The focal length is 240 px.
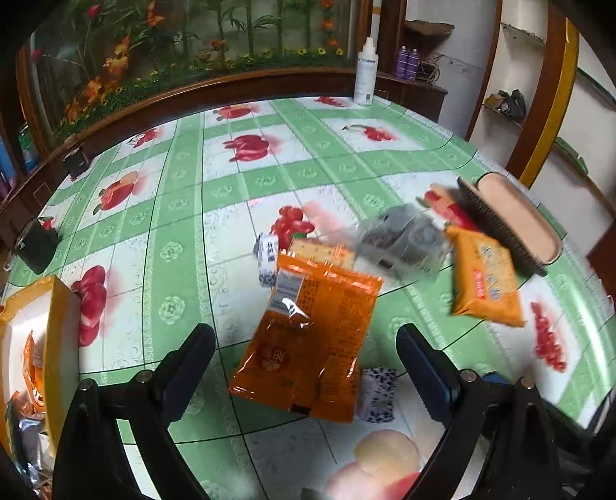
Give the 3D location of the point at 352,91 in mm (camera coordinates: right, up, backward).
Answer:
(264, 952, -1082)

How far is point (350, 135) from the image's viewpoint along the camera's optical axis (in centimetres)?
33.2

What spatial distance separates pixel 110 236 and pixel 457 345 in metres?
0.35

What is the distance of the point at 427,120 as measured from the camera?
360 mm

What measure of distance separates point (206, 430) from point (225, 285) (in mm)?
106

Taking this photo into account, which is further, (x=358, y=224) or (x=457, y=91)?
(x=457, y=91)

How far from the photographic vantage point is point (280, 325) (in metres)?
0.12

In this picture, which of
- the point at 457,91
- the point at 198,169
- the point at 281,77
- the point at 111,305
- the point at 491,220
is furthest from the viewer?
the point at 457,91

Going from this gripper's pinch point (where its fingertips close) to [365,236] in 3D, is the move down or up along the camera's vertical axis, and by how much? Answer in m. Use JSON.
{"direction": "up", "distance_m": 0.051}

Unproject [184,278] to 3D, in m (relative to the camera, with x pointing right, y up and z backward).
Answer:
(-0.098, -0.016, -0.173)

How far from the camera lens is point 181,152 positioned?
30.3 cm

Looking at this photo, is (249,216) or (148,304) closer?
(148,304)

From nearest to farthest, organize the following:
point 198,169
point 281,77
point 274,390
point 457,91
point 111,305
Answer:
1. point 274,390
2. point 111,305
3. point 198,169
4. point 281,77
5. point 457,91

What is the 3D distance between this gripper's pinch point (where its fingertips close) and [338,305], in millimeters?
20

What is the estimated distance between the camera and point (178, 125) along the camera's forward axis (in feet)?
1.25

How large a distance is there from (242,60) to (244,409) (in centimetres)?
128.6

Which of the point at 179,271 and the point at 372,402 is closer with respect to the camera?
the point at 372,402

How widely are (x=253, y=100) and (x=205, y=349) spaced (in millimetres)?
1219

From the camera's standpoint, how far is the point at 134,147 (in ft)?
1.13

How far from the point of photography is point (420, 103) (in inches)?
43.59

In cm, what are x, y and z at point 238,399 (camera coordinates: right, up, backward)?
(-4.1, -8.7, -12.3)

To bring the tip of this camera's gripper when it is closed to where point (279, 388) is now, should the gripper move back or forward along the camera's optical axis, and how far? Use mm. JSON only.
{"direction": "back", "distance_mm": 22}

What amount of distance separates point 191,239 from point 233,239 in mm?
42

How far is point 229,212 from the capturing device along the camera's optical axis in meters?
0.22

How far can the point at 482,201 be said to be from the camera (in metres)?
0.20

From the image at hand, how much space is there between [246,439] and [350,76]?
1.45m

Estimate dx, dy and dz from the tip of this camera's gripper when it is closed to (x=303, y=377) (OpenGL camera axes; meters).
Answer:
(-0.001, -0.027, 0.018)
